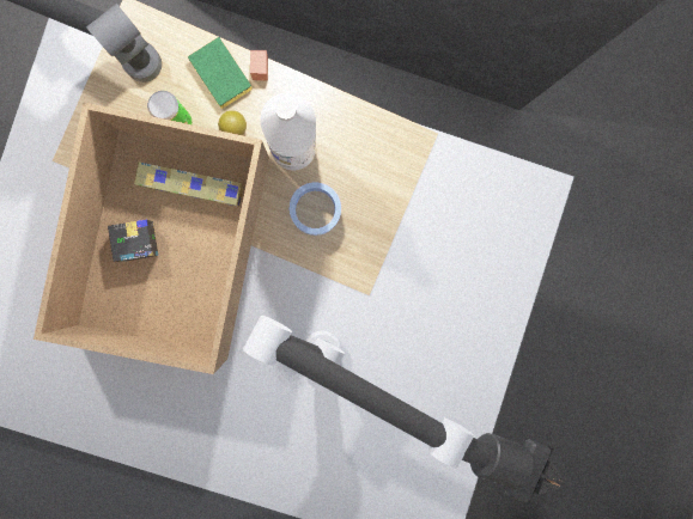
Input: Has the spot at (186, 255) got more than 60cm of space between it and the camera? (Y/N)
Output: Y
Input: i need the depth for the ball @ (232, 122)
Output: approx. 118cm
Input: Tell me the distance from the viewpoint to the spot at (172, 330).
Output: approx. 122cm
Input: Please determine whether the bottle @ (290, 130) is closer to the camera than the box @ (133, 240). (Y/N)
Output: Y
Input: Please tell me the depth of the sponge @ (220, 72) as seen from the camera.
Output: approx. 121cm
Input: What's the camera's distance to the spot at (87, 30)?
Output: approx. 98cm
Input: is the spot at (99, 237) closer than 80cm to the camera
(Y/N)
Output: N
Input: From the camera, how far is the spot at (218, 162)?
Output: approx. 123cm
